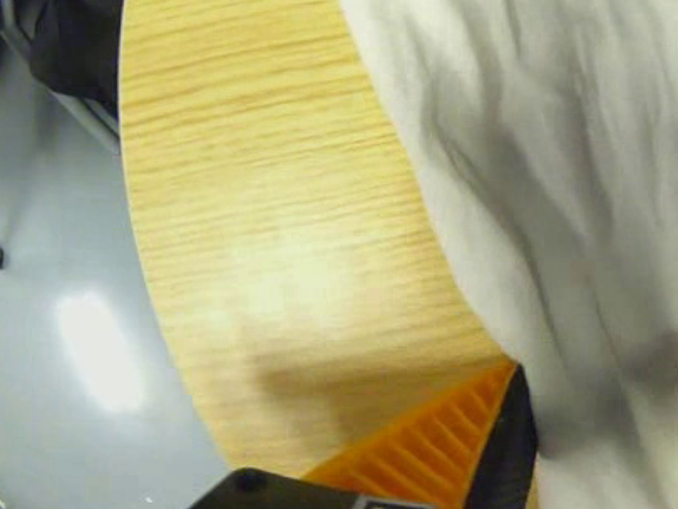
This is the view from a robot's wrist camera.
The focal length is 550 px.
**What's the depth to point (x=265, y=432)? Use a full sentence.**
Point (x=265, y=432) appears at a camera distance of 0.177 m.

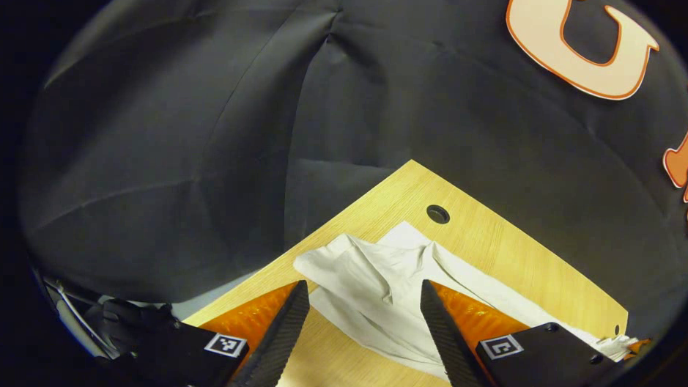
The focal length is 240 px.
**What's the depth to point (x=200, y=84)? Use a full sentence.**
Point (x=200, y=84) appears at a camera distance of 0.311 m.

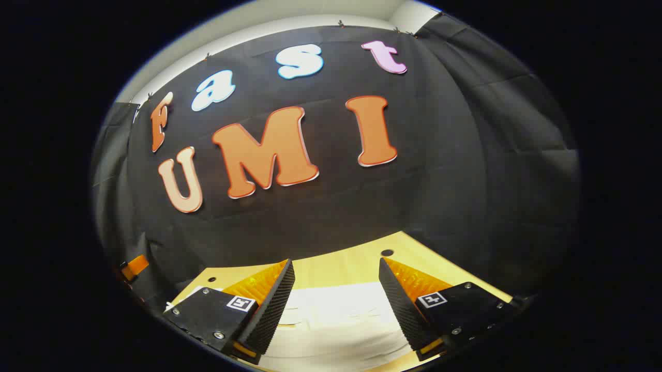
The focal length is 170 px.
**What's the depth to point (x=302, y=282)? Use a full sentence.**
Point (x=302, y=282) appears at a camera distance of 0.499 m.

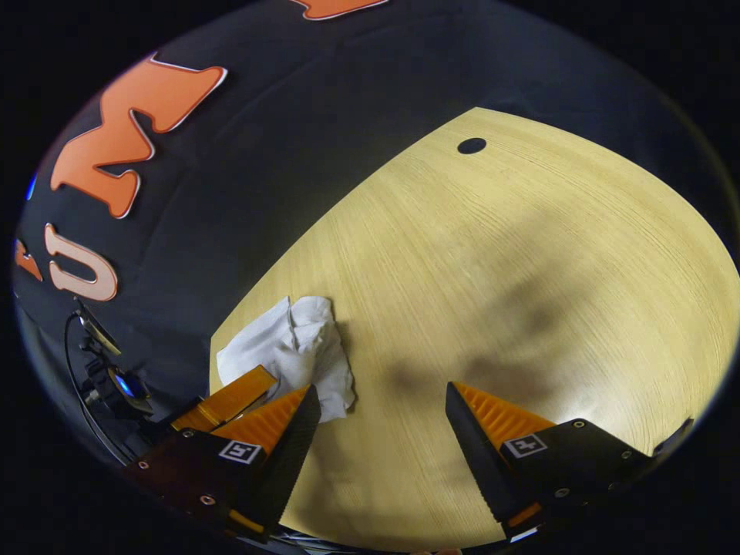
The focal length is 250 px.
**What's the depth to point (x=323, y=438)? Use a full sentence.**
Point (x=323, y=438) appears at a camera distance of 0.266 m.

